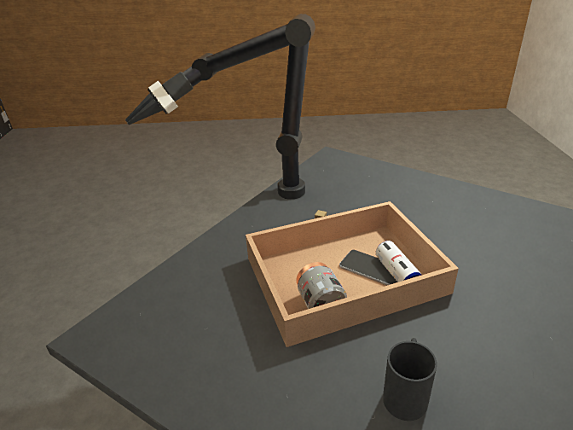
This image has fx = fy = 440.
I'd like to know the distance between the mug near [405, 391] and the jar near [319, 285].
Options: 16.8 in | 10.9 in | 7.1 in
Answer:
10.9 in
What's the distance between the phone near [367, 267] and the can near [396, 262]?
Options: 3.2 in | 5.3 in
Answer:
3.2 in
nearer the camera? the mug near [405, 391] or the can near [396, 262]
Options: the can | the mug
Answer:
the mug
